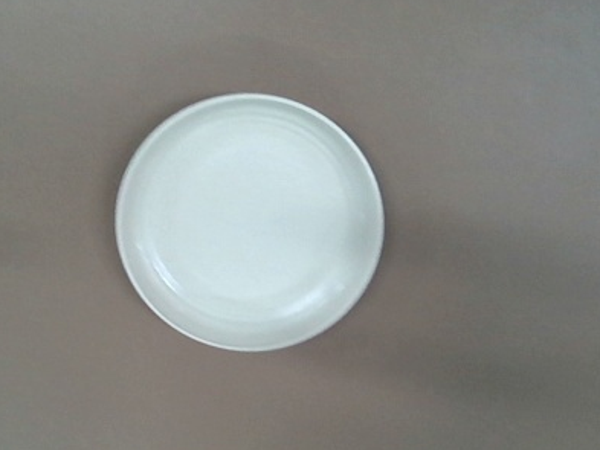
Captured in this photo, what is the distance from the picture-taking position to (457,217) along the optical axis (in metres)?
0.475

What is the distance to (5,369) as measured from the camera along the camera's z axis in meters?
0.487

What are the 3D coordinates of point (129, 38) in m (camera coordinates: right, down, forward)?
(-0.123, -0.133, 0.426)

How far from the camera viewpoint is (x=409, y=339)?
50.0 centimetres

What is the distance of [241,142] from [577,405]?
367mm

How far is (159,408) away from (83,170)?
0.217 meters

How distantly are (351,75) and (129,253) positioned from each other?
0.696 ft

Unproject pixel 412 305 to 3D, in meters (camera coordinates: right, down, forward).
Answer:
(0.092, 0.067, 0.492)

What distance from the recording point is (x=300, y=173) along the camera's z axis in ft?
1.485

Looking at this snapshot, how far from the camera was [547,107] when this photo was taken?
0.458 metres

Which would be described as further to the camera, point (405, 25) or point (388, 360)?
point (388, 360)

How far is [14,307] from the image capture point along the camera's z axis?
1.550 ft

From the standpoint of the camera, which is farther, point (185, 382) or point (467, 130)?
point (185, 382)

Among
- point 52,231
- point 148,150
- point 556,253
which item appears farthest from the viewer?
point 556,253

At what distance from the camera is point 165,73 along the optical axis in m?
0.434

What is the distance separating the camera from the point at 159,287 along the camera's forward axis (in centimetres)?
46.2

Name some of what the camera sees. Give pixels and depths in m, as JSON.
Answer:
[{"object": "beige plate", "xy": [249, 221], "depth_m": 0.461}]

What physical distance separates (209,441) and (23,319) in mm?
196
